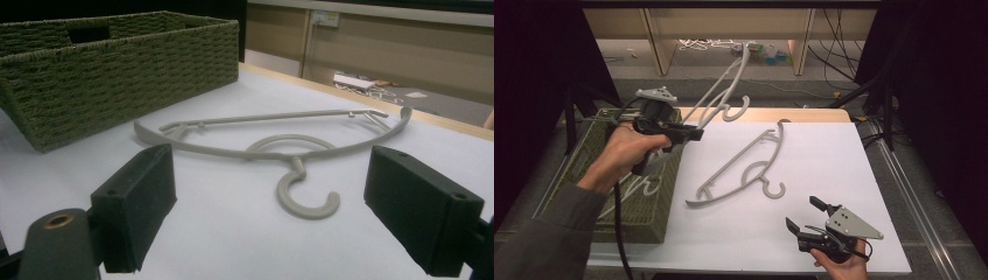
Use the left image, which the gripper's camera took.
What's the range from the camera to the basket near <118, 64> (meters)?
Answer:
0.356 m.
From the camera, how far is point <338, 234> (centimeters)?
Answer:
22.6 cm.
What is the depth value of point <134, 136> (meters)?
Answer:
0.363 m.
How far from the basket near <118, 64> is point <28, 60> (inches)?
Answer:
3.9 in.
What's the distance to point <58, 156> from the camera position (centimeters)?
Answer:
32.1 cm.
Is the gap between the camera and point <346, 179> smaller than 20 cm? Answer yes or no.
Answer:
No.
